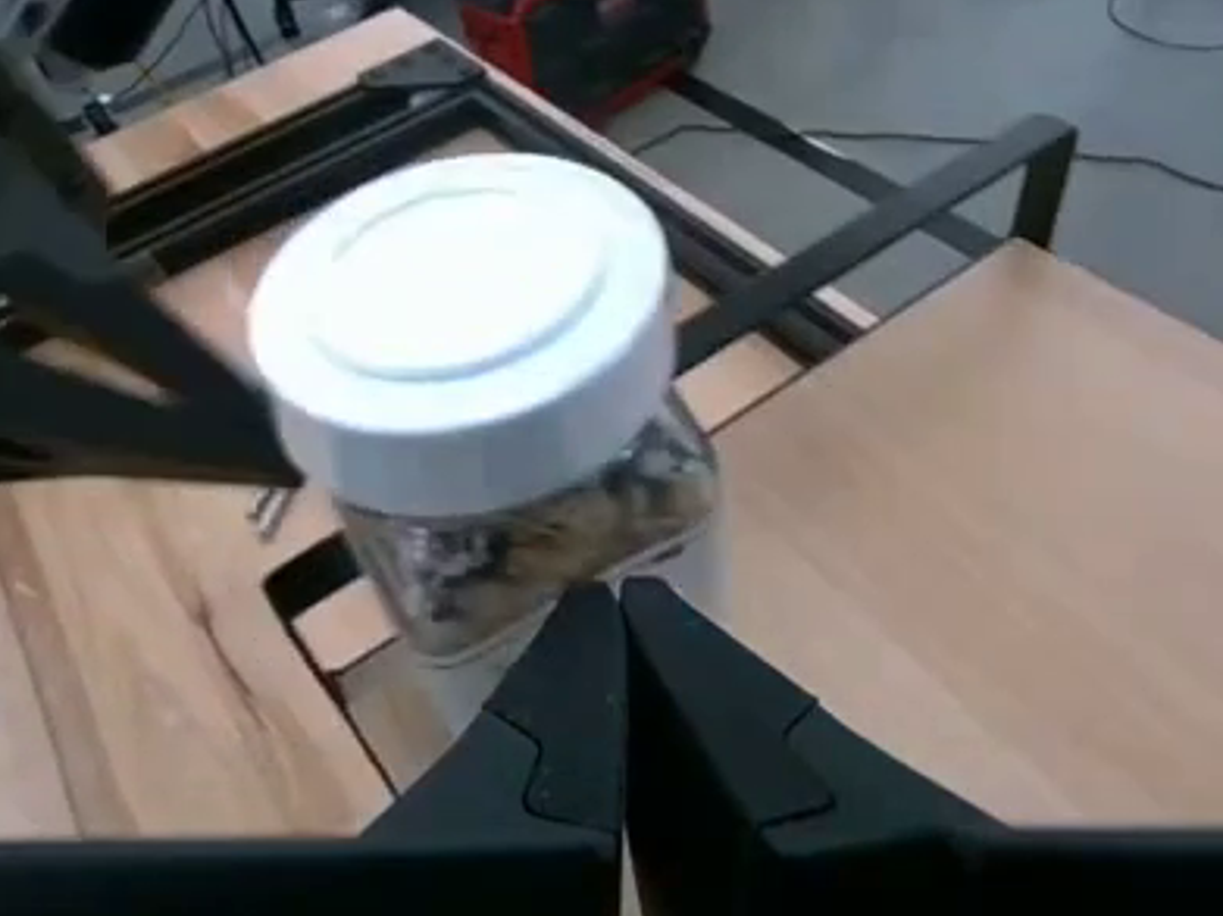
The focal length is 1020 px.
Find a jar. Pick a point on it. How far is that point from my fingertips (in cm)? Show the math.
Where the fingertips would meet: at (622, 626), depth ~ 10.9 cm
Jar: at (458, 311), depth ~ 10.3 cm
Forward = object depth - fingertip depth = 10.3 - 10.9 = -0.6 cm
Right of the fingertips ~ -1.7 cm
Down from the fingertips ~ -3.3 cm
Distance = sqrt(forward**2 + right**2 + down**2) = sqrt((-0.6)**2 + (-1.7)**2 + (-3.3)**2) = 3.8 cm
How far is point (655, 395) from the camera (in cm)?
10.5
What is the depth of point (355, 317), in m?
0.104
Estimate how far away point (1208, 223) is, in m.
1.649
